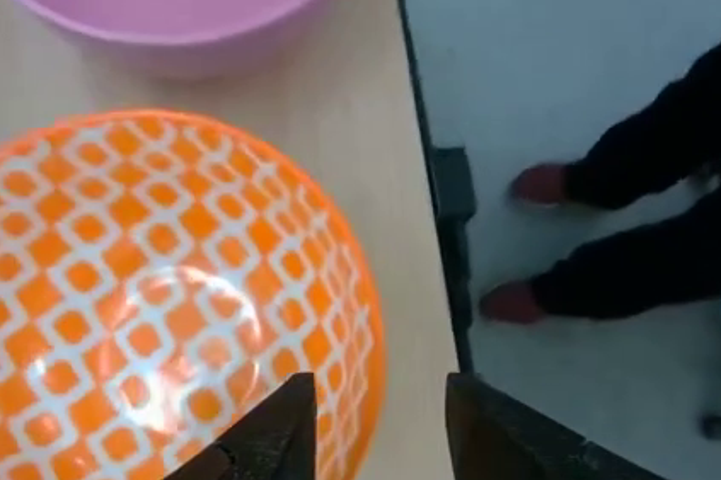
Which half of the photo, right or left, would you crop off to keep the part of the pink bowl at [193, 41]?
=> Right.
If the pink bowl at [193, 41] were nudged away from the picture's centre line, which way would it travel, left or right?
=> Left.
